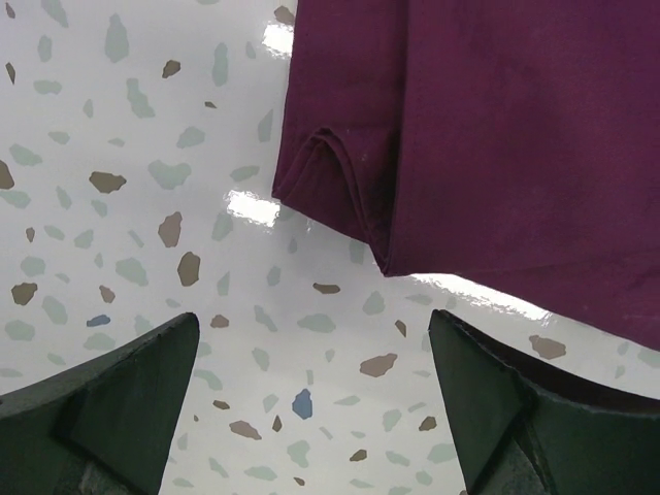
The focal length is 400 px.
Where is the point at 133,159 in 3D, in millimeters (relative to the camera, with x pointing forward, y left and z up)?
(199, 101, 46)

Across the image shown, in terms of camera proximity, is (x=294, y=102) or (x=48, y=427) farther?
(x=294, y=102)

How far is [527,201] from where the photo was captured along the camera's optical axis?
0.604ft

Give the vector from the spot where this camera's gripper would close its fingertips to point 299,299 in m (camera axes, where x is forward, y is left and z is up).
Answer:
(0.066, 0.012, -0.002)

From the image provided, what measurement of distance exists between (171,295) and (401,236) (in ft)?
0.43

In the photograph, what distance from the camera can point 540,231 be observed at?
187 millimetres

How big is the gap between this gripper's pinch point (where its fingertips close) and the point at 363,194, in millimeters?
67

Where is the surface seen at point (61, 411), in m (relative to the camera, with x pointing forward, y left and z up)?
(0.072, 0.050, -0.029)

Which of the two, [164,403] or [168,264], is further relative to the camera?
[168,264]

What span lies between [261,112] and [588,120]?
0.14 m

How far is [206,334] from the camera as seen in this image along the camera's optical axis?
0.23m

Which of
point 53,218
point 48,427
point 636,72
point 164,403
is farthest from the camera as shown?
point 53,218

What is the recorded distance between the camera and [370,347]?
22.0 cm

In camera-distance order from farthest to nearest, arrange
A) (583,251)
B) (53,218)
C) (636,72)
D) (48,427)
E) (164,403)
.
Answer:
(53,218), (583,251), (636,72), (164,403), (48,427)

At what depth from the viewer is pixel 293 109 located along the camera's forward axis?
18.2cm

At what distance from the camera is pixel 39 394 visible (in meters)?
0.08

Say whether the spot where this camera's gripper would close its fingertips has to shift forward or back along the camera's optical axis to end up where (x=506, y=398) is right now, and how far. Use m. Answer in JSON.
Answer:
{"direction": "back", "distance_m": 0.063}

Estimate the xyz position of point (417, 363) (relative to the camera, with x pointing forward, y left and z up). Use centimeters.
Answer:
(22.0, -4.4, -6.2)

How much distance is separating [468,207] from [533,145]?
0.04m

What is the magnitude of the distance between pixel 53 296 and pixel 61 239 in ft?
0.12

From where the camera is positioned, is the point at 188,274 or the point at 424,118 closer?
the point at 424,118

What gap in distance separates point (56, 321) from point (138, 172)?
0.364ft

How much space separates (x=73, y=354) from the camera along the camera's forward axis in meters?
0.24

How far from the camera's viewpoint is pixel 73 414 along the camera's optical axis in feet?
0.25

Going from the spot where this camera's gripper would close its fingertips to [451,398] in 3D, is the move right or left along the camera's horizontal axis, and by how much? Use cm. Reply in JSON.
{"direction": "right", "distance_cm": 4.4}

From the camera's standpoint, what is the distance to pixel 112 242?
21.5 cm
